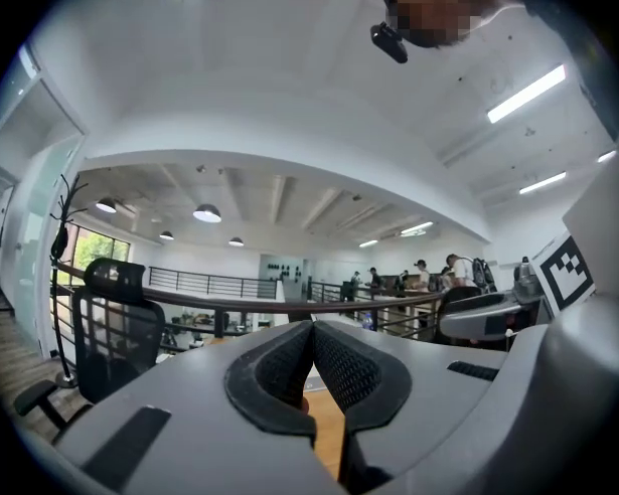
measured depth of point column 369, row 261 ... 6.50 meters.
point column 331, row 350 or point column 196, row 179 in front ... Point column 331, row 350.
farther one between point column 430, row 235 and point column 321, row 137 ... Point column 430, row 235.
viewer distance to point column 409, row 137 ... 1.99 meters.
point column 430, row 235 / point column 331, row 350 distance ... 6.25 meters.
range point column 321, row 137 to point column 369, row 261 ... 5.99 meters.
